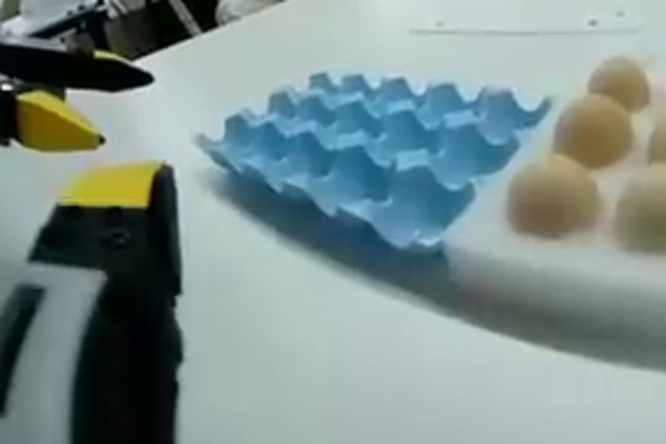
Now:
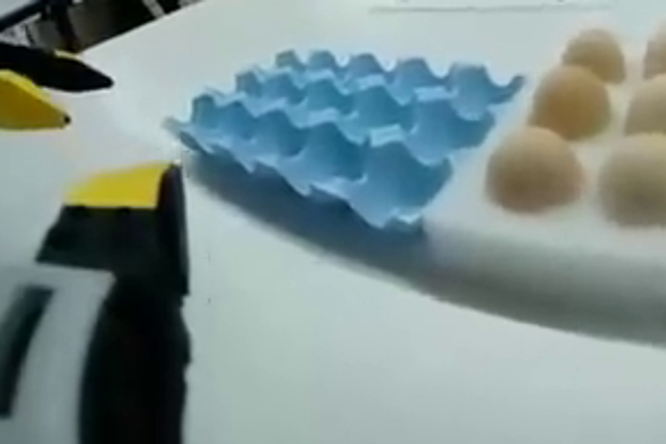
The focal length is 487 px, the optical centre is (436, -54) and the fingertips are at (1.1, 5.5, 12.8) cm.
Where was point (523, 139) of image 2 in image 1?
[546, 167]
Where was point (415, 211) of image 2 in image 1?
[436, 234]
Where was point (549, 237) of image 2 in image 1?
[568, 262]
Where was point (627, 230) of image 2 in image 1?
[646, 257]
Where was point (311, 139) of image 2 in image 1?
[339, 161]
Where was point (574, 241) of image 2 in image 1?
[593, 267]
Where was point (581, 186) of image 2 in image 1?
[601, 213]
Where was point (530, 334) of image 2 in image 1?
[546, 355]
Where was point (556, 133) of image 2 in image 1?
[577, 161]
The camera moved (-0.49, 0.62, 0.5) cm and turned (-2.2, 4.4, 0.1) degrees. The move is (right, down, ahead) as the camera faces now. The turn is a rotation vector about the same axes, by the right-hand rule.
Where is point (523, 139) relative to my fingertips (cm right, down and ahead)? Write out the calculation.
Match in image 1: (546, 167)
Lens distortion: too large to triangulate
Depth by eye ≈ 19.4 cm
Right of the camera ≈ 3.7 cm
Down from the camera ≈ 8.3 cm
Offset = (right, down, depth) - fingertips = (3.7, 8.3, 19.4) - (1.1, 5.5, 12.8) = (2.6, 2.8, 6.6) cm
Between the fingers? no
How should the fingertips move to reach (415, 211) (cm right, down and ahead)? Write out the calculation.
Match in image 1: (436, 234)
Lens distortion: too large to triangulate
Depth by eye ≈ 19.3 cm
Right of the camera ≈ -0.9 cm
Down from the camera ≈ 11.8 cm
Offset = (right, down, depth) - fingertips = (-0.9, 11.8, 19.3) - (1.1, 5.5, 12.8) = (-2.0, 6.3, 6.5) cm
Between the fingers? no
